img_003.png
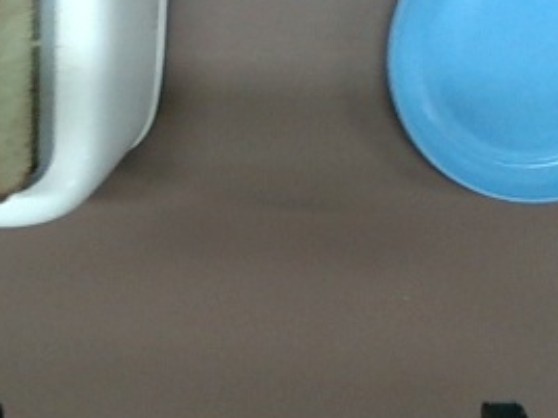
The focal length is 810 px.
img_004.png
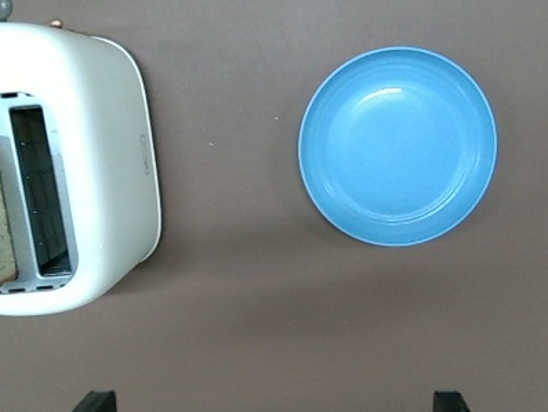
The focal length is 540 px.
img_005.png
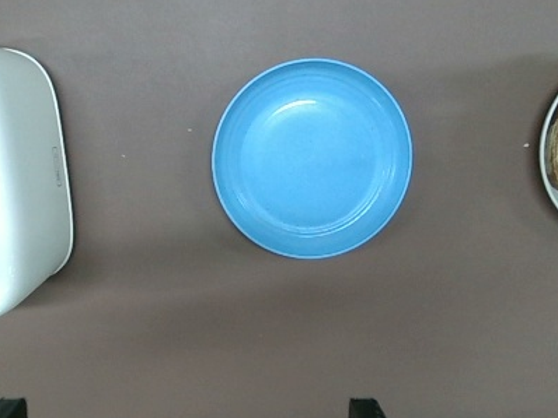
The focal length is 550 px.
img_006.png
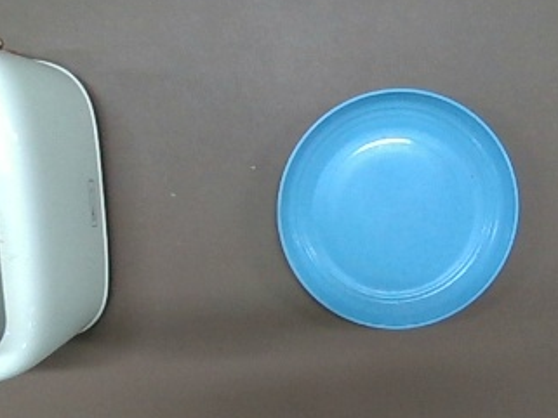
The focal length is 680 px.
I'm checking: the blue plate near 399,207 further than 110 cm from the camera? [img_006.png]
No.
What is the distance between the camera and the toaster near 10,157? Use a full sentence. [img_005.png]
In camera coordinates, the toaster near 10,157 has a depth of 38.9 cm.
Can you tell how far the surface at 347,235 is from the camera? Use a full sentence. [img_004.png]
From the lens, the surface at 347,235 is about 56.8 cm away.
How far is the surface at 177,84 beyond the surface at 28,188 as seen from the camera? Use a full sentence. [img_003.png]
Relative to the surface at 28,188, the surface at 177,84 is further back by 14.2 cm.
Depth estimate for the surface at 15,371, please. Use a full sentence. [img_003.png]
The surface at 15,371 appears at a camera distance of 62.1 cm.
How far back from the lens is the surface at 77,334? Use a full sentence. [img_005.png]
The distance between the camera and the surface at 77,334 comes out to 56.9 cm.
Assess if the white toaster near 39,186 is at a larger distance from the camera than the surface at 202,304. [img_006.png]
No.
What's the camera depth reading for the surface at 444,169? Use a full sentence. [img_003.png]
The estimated depth of the surface at 444,169 from the camera is 53.3 cm.
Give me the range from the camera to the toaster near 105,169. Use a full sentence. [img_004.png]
The toaster near 105,169 lies at roughly 42.1 cm from the camera.
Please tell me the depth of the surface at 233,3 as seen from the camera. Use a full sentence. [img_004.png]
As far as I can tell, the surface at 233,3 is 52.9 cm from the camera.
